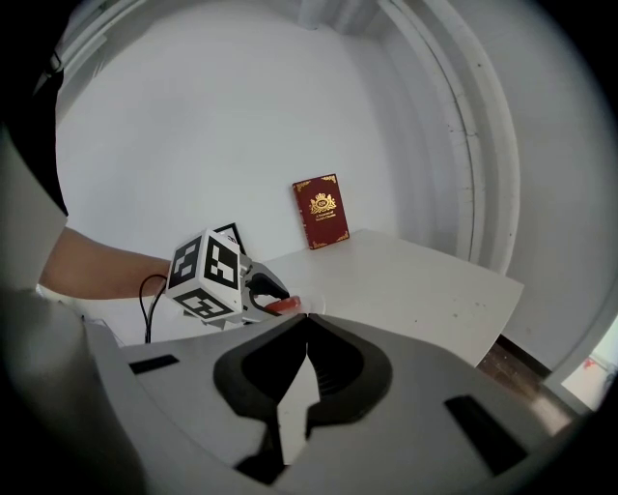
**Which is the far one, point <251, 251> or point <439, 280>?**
point <251, 251>

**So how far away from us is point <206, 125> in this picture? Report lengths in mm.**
420

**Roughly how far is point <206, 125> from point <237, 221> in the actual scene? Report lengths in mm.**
438

